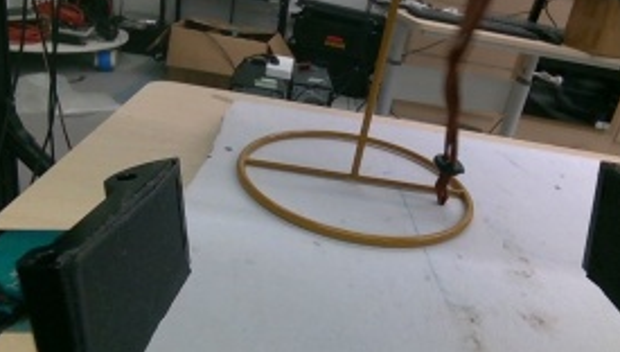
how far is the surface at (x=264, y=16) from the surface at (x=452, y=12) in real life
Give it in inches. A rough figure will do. Best guess: 69 in.
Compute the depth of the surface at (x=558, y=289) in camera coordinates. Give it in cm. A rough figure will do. About 26 cm.
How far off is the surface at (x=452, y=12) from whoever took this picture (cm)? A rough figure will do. I'd say 170 cm.
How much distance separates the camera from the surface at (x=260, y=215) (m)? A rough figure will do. 0.28 m.
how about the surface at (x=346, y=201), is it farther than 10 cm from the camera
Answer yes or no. Yes
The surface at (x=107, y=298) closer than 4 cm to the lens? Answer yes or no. No
